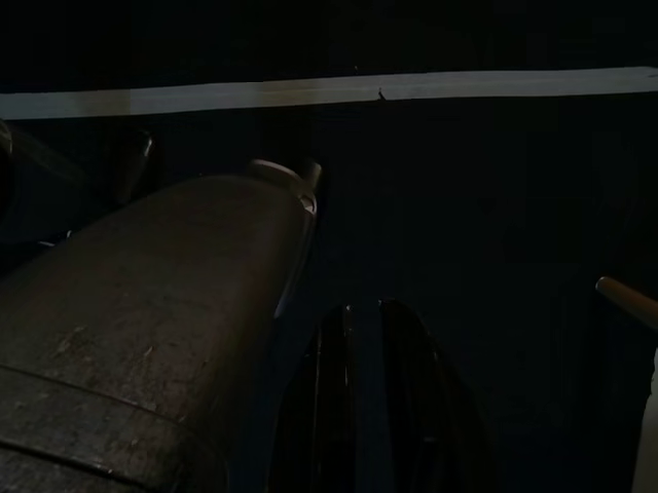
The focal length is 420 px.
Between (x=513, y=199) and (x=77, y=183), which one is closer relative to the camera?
(x=77, y=183)

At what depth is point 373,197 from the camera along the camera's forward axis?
0.608 metres

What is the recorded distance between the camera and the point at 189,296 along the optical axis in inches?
3.44

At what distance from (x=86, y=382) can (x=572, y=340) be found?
0.753 meters

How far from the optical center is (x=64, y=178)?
0.317m

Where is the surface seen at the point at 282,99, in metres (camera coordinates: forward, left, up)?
(0.561, 0.064, 0.192)

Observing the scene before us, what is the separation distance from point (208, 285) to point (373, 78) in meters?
0.528

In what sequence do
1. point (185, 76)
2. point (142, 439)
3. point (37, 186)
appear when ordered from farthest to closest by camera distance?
point (185, 76)
point (37, 186)
point (142, 439)

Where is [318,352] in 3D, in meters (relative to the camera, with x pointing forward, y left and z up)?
(0.083, 0.002, -0.022)

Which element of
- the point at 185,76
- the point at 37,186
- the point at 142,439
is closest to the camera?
the point at 142,439

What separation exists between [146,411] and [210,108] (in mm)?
552

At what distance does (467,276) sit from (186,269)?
0.608 metres

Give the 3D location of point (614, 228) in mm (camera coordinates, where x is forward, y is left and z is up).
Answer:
(631, -434, 20)

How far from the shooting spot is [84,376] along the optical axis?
68mm

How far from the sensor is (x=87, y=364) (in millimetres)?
70

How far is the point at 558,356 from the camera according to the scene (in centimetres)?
67.6

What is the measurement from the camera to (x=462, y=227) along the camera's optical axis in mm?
629

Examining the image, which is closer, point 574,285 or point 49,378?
point 49,378

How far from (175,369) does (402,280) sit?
1.913 ft

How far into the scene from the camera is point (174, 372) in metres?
0.073

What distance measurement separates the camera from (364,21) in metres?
0.545

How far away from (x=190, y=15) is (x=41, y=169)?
355 millimetres

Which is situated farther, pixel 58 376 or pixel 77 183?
pixel 77 183
